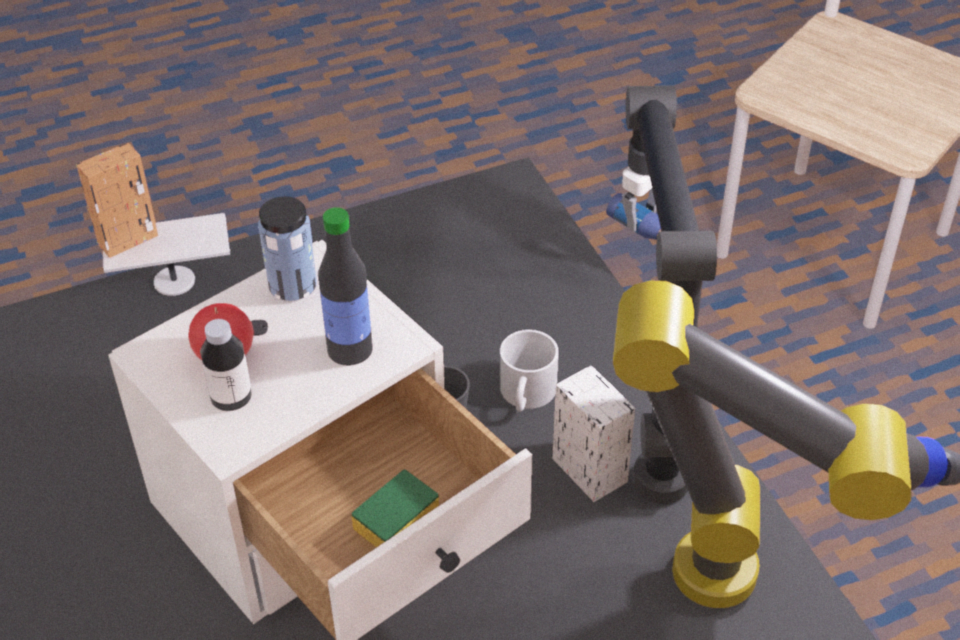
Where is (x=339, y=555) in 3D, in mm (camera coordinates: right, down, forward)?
(-178, 299, 1804)

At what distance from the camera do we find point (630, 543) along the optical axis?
2014 mm

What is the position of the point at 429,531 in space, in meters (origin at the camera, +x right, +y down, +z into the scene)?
(-0.060, 0.251, 1.688)

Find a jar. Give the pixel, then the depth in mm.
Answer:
(287, 248), 1841 mm

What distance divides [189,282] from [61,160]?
1387 millimetres

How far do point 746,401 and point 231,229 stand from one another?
6.714 feet

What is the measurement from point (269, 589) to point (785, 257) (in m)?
1.821

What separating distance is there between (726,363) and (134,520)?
0.926 metres

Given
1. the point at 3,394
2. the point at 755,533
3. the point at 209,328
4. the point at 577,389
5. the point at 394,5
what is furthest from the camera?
the point at 394,5

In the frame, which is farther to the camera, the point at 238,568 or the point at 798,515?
the point at 798,515

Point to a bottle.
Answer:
(344, 294)

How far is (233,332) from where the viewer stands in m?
1.787

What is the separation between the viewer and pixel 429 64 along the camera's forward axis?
387.4cm

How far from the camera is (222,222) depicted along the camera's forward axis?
2357mm

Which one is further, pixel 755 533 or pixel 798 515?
pixel 798 515

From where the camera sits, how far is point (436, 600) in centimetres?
195.1

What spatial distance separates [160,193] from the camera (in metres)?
3.507

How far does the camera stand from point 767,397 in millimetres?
1592

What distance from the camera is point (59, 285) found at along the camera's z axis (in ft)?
10.767
